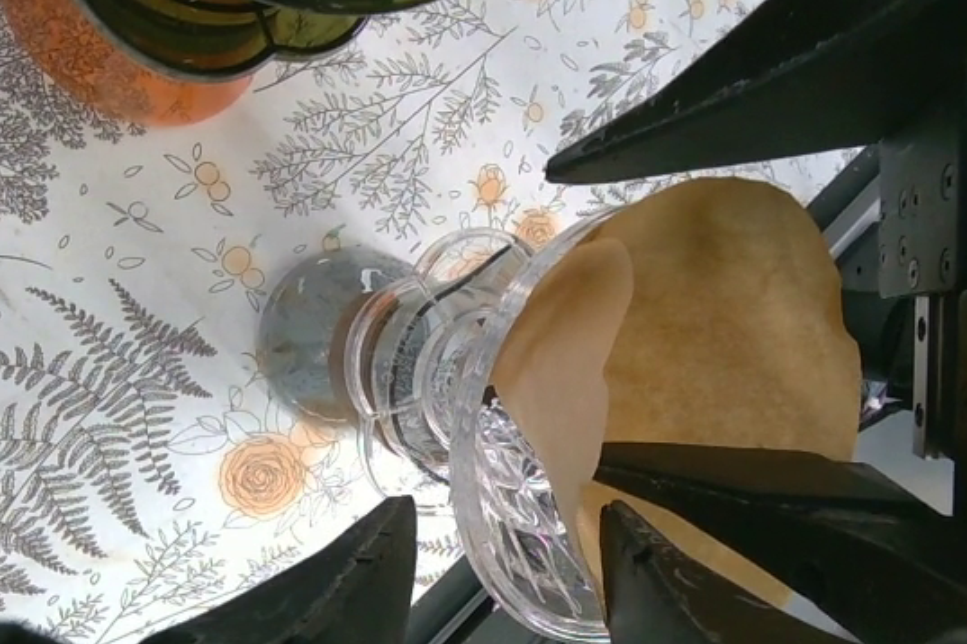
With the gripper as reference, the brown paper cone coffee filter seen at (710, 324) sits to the right.
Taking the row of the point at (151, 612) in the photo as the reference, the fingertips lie above it.
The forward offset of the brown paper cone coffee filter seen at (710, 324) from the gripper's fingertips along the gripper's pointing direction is 49 millimetres.
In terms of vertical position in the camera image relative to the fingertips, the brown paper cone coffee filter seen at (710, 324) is further up.
